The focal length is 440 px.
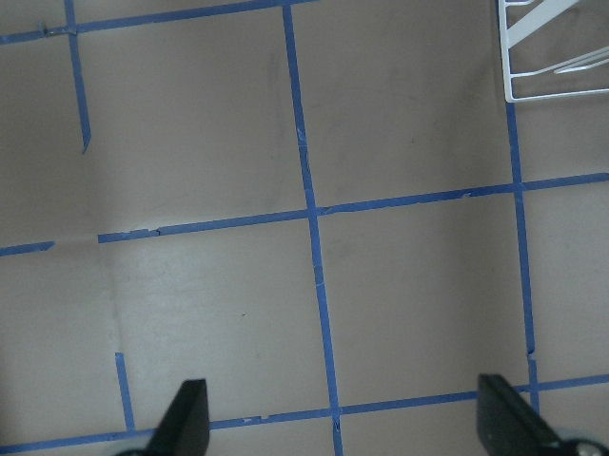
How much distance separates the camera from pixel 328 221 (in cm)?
51.5

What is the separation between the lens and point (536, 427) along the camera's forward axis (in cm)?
11.1

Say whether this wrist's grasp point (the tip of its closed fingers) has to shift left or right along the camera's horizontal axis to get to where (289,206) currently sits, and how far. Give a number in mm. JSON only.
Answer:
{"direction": "left", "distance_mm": 31}

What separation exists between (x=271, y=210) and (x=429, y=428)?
32.5 cm

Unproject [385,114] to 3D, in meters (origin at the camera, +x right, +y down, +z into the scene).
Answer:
(0.091, -0.130, 0.505)

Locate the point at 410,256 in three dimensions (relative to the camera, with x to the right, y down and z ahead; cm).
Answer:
(12.2, 3.4, 51.8)

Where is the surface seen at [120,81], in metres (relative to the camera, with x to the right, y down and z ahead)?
(-0.212, -0.168, 0.504)

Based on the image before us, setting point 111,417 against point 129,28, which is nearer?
point 129,28

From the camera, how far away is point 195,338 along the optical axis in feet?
1.727

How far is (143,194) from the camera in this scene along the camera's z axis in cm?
51.4

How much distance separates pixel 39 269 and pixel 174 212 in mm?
175

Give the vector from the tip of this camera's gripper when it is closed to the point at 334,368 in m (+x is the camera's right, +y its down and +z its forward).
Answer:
(0.022, 0.110, 0.368)

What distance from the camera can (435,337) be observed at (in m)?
0.525

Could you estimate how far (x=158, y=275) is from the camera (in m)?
0.521

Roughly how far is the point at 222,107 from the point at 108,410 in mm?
387

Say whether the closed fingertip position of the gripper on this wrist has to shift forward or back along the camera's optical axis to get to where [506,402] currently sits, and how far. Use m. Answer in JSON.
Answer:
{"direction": "back", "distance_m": 0.036}

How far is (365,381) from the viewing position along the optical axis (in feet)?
1.738

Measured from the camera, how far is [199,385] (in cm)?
14.2

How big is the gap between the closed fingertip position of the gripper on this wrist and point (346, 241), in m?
0.361

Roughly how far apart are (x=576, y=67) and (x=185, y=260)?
0.497 m

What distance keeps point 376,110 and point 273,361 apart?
1.042 ft

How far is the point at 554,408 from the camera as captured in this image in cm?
53.1

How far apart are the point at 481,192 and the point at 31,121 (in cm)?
52.5
